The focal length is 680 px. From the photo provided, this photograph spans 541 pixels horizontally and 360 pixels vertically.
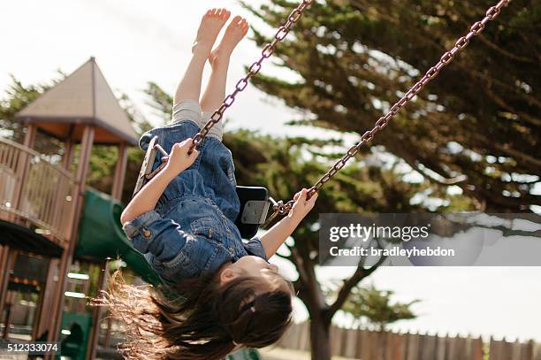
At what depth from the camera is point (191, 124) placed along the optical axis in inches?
84.2

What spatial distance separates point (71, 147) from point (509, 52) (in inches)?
220

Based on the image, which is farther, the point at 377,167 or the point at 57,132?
the point at 377,167

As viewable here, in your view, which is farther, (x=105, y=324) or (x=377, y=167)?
(x=105, y=324)

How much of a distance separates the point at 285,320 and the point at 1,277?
6659mm

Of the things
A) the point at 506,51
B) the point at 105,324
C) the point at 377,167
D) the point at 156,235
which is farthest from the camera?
the point at 105,324

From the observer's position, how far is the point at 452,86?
7855 mm

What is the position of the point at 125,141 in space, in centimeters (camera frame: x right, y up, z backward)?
(-187, 49, -873)

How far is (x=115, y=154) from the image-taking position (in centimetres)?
1298

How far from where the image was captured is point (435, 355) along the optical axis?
35.8 feet

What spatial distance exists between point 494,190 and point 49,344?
5.66m

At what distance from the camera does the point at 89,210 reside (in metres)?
7.72

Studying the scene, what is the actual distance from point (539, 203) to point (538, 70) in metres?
2.03

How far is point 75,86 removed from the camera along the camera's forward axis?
324 inches

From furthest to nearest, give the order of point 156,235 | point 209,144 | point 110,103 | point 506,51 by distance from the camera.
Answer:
point 110,103
point 506,51
point 209,144
point 156,235

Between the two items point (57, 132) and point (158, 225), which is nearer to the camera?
point (158, 225)

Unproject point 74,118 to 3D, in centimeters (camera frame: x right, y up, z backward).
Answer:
(-230, 73, -795)

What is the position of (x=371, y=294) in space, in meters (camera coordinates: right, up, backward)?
(2.73, -3.08, -18.30)

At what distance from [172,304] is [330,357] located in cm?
1087

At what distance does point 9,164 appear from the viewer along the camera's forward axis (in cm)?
675

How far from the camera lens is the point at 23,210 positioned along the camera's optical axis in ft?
22.5

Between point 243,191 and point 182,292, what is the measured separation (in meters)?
0.47

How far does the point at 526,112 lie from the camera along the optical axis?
7789 mm
